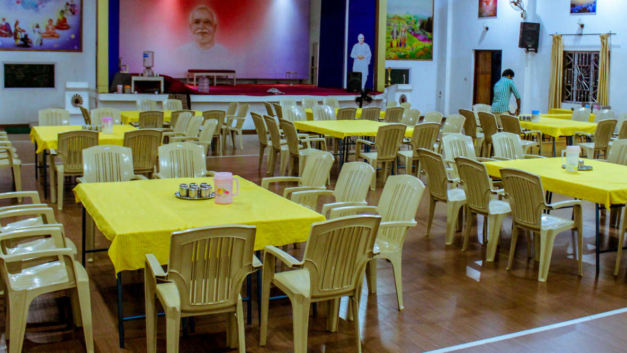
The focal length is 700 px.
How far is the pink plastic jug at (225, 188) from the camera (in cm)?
476.6
